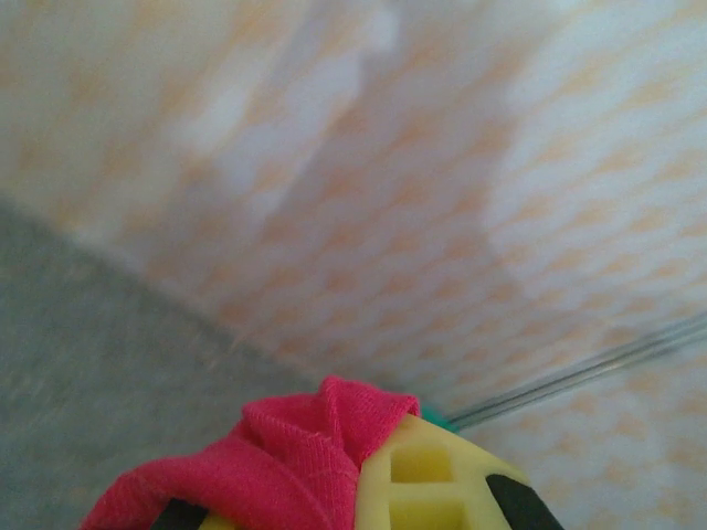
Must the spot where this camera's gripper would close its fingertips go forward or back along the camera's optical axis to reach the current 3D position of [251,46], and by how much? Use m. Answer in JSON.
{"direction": "forward", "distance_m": 0.361}

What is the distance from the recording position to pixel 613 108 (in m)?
0.526

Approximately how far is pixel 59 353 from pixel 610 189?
2.489ft

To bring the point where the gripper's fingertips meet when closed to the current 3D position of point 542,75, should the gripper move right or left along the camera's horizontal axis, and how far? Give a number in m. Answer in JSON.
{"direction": "right", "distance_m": 0.222}

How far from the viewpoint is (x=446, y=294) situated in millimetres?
750

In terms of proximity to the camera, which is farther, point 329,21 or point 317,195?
point 317,195

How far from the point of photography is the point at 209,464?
0.223 ft

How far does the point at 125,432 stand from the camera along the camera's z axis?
0.537 meters

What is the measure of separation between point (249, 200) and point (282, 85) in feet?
0.547

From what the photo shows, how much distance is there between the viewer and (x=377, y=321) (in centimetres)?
79.4

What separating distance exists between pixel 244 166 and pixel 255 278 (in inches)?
8.09

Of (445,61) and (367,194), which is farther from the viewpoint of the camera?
(367,194)

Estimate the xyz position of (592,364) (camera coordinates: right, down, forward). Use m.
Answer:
(0.524, 0.212, 0.925)

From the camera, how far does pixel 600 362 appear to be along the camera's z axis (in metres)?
0.918

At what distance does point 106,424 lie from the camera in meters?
0.524

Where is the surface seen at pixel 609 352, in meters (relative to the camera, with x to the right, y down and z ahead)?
(0.551, 0.183, 0.910)

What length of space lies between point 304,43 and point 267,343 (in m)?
0.532

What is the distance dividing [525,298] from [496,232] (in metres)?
0.183

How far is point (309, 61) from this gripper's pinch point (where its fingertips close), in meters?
0.456

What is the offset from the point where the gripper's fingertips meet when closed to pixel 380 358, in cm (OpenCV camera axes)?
(6.4, 15.1, 78.3)

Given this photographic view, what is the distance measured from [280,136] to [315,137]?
0.043 m

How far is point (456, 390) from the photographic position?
987 mm

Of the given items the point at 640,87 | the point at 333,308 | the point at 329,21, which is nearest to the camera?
the point at 329,21

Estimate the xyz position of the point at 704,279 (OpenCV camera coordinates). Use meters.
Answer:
(0.628, 0.024, 0.758)

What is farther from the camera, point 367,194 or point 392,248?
point 392,248

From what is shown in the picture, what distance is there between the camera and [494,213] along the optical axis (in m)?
0.632

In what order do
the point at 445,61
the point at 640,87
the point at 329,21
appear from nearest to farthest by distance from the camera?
1. the point at 329,21
2. the point at 445,61
3. the point at 640,87
